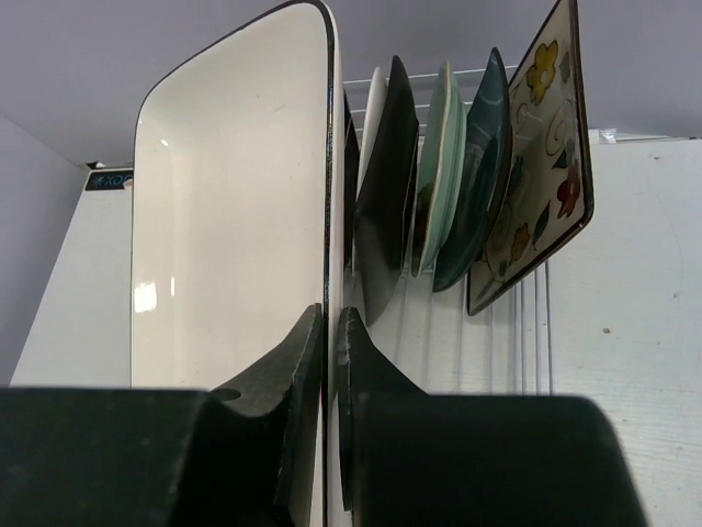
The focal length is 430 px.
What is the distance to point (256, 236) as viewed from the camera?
0.199 metres

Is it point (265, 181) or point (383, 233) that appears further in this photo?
point (383, 233)

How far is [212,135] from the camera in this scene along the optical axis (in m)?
0.214

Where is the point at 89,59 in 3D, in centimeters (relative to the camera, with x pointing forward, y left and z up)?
(48.9, 30.2, 24.2)

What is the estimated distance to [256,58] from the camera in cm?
19.1

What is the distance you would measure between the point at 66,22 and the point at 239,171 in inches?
15.75

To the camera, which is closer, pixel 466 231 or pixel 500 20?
pixel 466 231

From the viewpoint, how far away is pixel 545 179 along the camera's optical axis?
0.326 meters

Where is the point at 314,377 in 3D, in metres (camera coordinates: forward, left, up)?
(0.086, 0.007, -0.022)

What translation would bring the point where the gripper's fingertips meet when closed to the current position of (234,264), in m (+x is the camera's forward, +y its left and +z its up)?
(0.055, 0.049, 0.019)

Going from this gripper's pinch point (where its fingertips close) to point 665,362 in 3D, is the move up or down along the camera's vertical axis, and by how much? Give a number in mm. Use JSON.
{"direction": "down", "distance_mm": 69}

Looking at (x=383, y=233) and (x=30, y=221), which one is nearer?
(x=383, y=233)

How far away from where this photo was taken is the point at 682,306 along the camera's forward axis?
405mm

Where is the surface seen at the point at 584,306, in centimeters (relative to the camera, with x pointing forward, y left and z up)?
(42.6, -23.2, -3.7)

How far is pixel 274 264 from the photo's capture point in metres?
0.191

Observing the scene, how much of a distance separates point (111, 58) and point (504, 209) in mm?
464

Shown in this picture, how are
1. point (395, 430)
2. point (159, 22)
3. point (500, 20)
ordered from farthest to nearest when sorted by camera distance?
point (159, 22), point (500, 20), point (395, 430)

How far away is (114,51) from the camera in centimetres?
47.5

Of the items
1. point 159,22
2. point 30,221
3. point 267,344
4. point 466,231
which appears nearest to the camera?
point 267,344

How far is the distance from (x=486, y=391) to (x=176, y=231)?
32.7 centimetres

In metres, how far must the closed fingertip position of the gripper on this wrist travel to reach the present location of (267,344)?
0.053

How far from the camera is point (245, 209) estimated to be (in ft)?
0.666

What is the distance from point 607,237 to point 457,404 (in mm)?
488

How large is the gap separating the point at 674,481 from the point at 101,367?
24.15 inches

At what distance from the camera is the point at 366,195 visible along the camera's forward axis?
0.991ft

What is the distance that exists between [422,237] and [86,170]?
63.2 centimetres

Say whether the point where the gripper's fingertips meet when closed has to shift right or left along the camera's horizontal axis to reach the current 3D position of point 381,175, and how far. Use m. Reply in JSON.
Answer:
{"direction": "right", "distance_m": 0.028}
